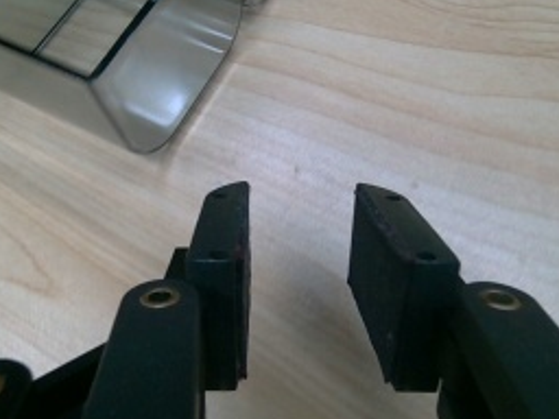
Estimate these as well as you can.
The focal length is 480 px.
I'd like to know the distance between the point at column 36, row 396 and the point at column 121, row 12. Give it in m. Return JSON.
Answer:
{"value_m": 0.140}
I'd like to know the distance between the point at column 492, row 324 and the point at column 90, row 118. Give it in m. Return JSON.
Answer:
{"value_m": 0.113}
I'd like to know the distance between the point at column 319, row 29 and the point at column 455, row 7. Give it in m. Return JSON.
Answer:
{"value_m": 0.045}
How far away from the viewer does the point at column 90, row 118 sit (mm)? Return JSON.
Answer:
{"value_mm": 131}
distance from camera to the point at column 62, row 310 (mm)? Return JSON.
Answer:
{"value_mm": 124}
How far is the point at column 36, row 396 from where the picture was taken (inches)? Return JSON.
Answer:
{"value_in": 2.3}
